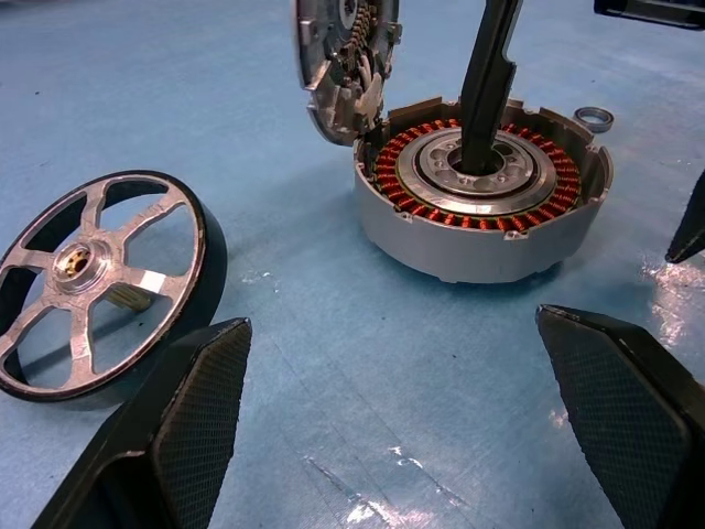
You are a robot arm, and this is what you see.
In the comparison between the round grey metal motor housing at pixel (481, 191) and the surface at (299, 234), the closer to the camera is the round grey metal motor housing at pixel (481, 191).
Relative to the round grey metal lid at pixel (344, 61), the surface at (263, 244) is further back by 4 cm.
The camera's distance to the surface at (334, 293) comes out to 17 cm.
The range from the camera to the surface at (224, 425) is 9 cm.
